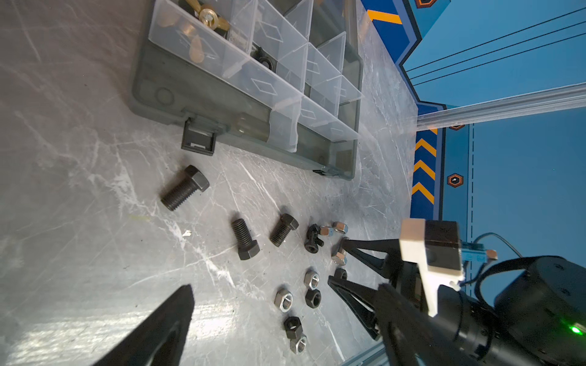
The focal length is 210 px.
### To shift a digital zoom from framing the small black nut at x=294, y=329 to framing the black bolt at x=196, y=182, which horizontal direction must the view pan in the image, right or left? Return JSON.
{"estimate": "left"}

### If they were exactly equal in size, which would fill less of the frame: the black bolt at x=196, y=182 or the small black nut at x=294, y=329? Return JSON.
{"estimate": "the small black nut"}

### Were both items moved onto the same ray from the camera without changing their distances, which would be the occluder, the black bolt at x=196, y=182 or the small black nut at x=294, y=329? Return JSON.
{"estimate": "the black bolt"}

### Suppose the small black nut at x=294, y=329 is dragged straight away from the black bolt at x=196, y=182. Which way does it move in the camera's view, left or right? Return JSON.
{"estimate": "right"}

